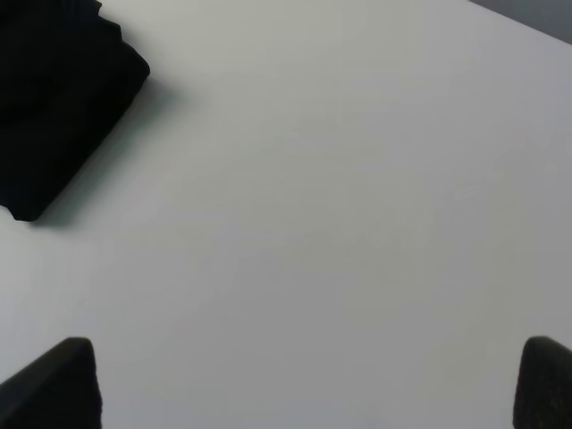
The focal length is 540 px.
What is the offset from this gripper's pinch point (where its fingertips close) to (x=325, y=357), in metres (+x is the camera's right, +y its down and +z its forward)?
(0.026, 0.069, 0.269)

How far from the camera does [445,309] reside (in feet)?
1.337

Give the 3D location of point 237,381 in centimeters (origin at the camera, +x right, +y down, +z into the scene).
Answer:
(-3.3, 11.4, 37.9)

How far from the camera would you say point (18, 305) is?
380mm

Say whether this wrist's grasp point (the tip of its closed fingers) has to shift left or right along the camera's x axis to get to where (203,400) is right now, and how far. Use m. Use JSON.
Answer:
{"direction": "left", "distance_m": 0.060}

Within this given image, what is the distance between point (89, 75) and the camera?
40.8cm

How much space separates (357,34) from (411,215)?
0.167 metres

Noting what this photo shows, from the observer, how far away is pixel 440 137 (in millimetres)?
448

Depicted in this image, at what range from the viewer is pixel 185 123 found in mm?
428

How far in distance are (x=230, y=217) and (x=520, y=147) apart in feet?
0.823

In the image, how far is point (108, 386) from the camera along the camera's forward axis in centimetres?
37.1

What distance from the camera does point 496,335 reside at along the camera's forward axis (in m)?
0.407

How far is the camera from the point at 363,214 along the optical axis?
42.6 cm

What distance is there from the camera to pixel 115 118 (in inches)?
16.63

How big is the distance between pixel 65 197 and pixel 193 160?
0.098 m

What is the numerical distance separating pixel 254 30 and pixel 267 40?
14 mm

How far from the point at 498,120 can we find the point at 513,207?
0.078 m

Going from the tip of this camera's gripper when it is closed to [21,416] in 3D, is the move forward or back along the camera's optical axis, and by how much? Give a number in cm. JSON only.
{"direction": "back", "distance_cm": 3.0}

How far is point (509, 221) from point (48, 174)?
1.167ft

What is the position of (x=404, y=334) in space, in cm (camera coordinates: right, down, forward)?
(8.9, 8.6, 39.7)

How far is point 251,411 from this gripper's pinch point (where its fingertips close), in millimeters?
276

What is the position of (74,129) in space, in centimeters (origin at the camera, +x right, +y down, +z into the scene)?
(-15.5, -6.6, 40.3)
